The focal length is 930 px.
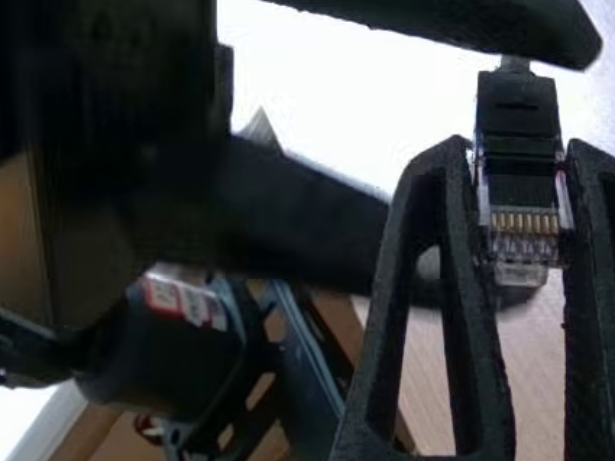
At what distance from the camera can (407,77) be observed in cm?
53.1

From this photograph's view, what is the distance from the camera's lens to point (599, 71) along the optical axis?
0.421m

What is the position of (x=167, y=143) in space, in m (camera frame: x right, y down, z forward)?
(-0.026, -0.016, 0.181)

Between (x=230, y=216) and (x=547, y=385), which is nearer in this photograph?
(x=230, y=216)

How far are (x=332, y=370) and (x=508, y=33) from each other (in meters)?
0.430

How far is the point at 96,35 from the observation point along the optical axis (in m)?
0.160

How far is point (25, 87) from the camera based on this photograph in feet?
0.505

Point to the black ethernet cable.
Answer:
(520, 201)

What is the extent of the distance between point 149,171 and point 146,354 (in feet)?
1.363

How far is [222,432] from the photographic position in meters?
0.616

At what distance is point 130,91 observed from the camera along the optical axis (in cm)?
17.1

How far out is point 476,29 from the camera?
0.139 meters

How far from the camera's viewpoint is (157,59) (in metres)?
0.174

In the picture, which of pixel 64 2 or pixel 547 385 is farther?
pixel 547 385

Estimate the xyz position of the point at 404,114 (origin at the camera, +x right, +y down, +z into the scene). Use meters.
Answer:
(0.054, -0.065, 0.521)

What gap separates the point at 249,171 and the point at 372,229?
26mm

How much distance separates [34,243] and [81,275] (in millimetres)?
14

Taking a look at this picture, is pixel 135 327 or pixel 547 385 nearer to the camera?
pixel 547 385
